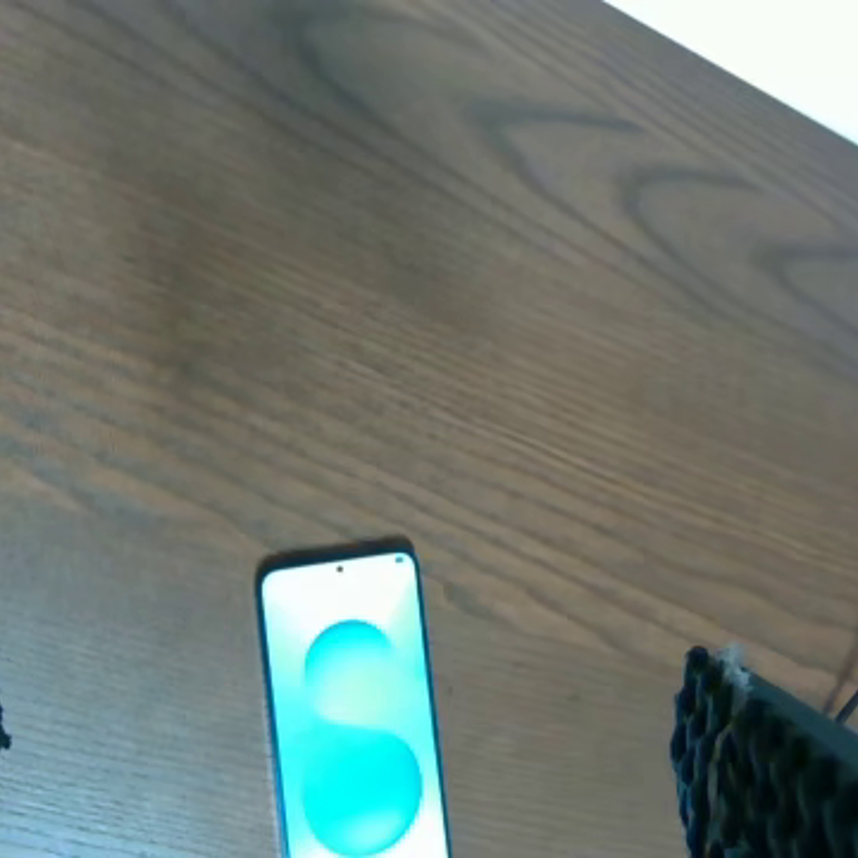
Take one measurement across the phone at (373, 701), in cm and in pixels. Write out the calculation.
Real size ≈ 7.4 cm
Opposite edges: (270, 712), (433, 695)
Size in pixels = √((433 - 270)² + (712 - 695)²) = 164 px
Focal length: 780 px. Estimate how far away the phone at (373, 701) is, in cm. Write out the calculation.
Depth = focal length · real size / size in pixels = 780 · 7.4 / 164 = 35.2 cm
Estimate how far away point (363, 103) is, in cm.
37.9
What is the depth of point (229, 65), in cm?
35.8
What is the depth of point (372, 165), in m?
0.38
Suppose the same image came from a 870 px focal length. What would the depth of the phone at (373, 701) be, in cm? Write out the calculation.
Depth = focal length · real size / size in pixels = 870 · 7.4 / 164 = 39.3 cm
